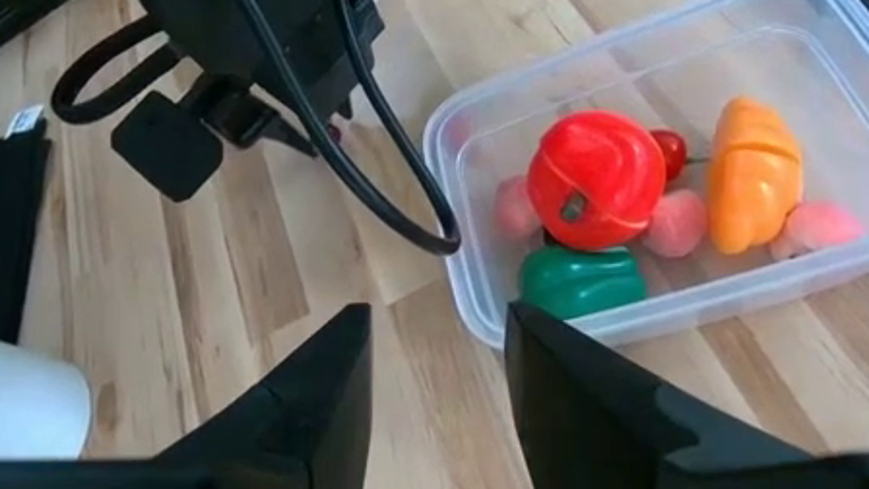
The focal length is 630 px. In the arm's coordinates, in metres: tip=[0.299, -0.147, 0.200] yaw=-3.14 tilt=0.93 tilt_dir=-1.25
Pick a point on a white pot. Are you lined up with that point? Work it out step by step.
White pot: pixel (32, 416)
Spot straight below the gripper: (597, 475)
Error right in the picture ≈ -0.308 m
Error up in the picture ≈ 0.040 m
Picture right, in the arm's axes = (cos(yaw), sin(yaw)) = (cos(-3.14), sin(-3.14)) = (-1.000, -0.002)
Picture up, in the arm's axes = (-sin(yaw), cos(yaw)) = (0.002, -1.000)
Move = error right × picture right + error up × picture up = -0.308 × (-1.000, -0.002) + 0.040 × (0.002, -1.000) = (0.308, -0.039) m
New position = tip + move = (0.299, -0.147) + (0.308, -0.039) = (0.607, -0.186) m
Distance to move = √(0.308² + (-0.039)²) = 0.310 m
Lined up (within 0.02 m)? 0.310 ≥ 0.02, so no
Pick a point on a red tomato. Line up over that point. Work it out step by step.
Red tomato: pixel (596, 167)
Spot straight below the gripper: (597, 475)
Error right in the picture ≈ 0.026 m
Error up in the picture ≈ 0.110 m
Picture right, in the arm's axes = (cos(yaw), sin(yaw)) = (cos(-3.14), sin(-3.14)) = (-1.000, -0.002)
Picture up, in the arm's axes = (-sin(yaw), cos(yaw)) = (0.002, -1.000)
Move = error right × picture right + error up × picture up = 0.026 × (-1.000, -0.002) + 0.110 × (0.002, -1.000) = (-0.026, -0.110) m
New position = tip + move = (0.299, -0.147) + (-0.026, -0.110) = (0.273, -0.257) m
Distance to move = √((-0.026)² + (-0.110)²) = 0.113 m
Lined up before the move (within 0.02 m)? 0.113 ≥ 0.02, so no
